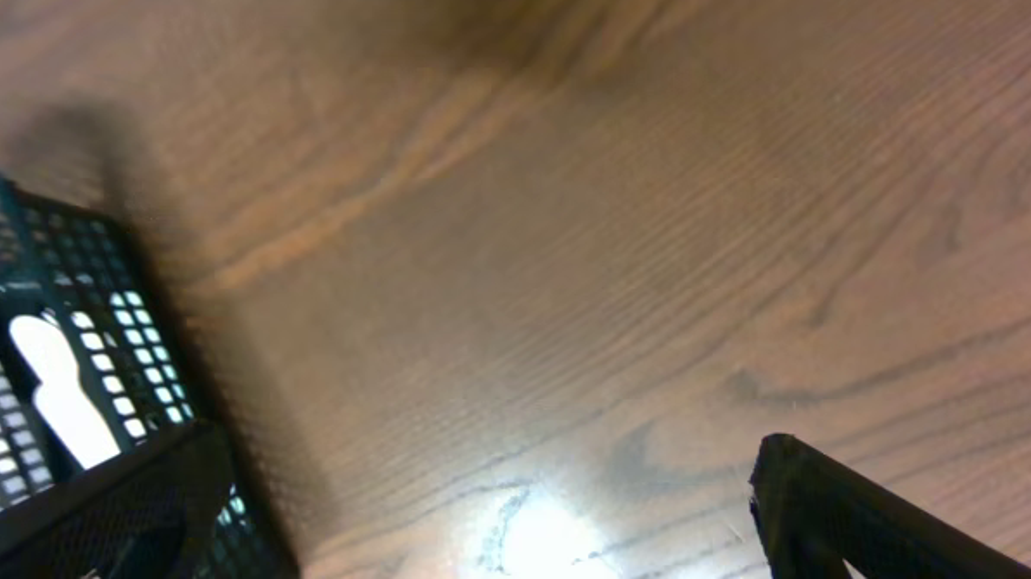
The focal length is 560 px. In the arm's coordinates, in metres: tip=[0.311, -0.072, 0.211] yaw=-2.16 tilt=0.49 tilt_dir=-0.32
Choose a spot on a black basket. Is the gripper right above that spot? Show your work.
Black basket: at (35, 256)
Going straight down, the gripper lands at: (545, 346)
Gap right in the picture ≈ -0.243 m
Gap up in the picture ≈ 0.045 m
Picture right, in the arm's axes = (cos(yaw), sin(yaw)) = (cos(-2.16), sin(-2.16)) = (-0.556, -0.831)
Picture up, in the arm's axes = (-sin(yaw), cos(yaw)) = (0.831, -0.556)
Move = gap right × picture right + gap up × picture up = -0.243 × (-0.556, -0.831) + 0.045 × (0.831, -0.556) = (0.173, 0.177) m
Goal = tip + move = (0.311, -0.072) + (0.173, 0.177) = (0.484, 0.105) m
Length of the move = √(0.173² + 0.177²) = 0.248 m
Lined up (within 0.02 m)? 0.248 ≥ 0.02, so no
